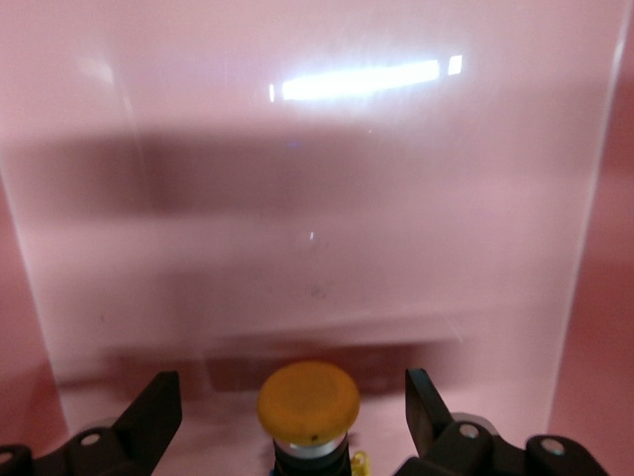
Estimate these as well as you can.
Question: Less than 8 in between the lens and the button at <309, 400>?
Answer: yes

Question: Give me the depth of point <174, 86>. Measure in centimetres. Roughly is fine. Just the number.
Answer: 13

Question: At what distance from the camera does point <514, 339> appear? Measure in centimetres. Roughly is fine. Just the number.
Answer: 16

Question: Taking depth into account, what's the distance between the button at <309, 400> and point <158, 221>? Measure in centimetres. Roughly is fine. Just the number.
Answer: 9

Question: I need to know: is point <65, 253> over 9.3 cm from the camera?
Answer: yes

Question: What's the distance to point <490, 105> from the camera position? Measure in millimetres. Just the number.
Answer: 131

